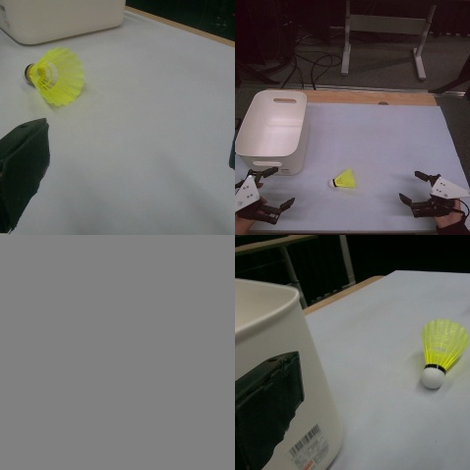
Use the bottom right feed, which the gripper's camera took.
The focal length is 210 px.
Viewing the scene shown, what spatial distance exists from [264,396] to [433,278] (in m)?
0.62

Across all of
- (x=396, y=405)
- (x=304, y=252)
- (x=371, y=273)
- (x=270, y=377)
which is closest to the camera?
(x=270, y=377)

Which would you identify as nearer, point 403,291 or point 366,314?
point 366,314

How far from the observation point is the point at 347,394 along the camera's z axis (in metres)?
0.27

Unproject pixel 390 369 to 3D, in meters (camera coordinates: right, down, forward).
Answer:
(0.053, 0.024, 0.293)

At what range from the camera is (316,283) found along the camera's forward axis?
8.981 ft

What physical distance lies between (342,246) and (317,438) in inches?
121.02

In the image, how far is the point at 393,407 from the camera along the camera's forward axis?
9.32 inches

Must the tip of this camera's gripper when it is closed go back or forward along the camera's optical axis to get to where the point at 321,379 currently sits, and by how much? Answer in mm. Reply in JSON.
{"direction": "forward", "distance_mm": 53}

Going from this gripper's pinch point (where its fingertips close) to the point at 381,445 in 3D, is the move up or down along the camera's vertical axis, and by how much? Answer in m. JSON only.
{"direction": "down", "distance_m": 0.082}

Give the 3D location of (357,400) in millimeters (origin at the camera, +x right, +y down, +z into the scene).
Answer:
(7, 57, 259)

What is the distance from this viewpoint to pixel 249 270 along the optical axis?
2.30m

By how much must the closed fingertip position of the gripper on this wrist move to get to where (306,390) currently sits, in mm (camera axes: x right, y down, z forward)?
(-58, 17, 37)

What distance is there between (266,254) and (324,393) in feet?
8.40

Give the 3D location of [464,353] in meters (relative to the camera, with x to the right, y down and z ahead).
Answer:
(0.161, 0.001, 0.285)

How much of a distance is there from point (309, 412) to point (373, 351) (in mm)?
202

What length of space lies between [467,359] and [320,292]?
270.2 cm

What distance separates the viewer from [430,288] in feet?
1.72

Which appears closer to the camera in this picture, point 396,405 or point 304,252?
point 396,405

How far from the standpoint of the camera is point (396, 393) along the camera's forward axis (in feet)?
0.83

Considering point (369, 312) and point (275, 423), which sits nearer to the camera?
point (275, 423)

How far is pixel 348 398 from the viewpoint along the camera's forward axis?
0.26 metres

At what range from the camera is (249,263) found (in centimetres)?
230.1

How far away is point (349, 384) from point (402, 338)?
0.13 meters

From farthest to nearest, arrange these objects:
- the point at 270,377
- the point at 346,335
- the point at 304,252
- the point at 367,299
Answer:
the point at 304,252 > the point at 367,299 > the point at 346,335 > the point at 270,377

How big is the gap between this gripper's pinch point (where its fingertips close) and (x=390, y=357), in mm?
208

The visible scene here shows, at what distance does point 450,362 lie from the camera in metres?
0.25
